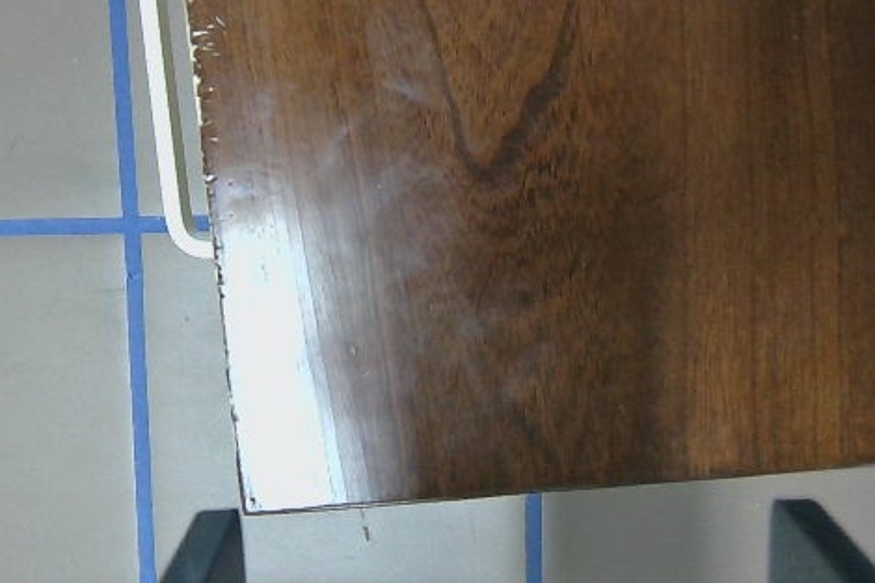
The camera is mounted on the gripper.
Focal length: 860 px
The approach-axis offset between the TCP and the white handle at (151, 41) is two hundred forty-six millimetres.
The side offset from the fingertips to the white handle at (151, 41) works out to one hundred forty-three millimetres to the left.
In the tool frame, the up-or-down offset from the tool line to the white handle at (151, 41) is one hundred nine millimetres up.
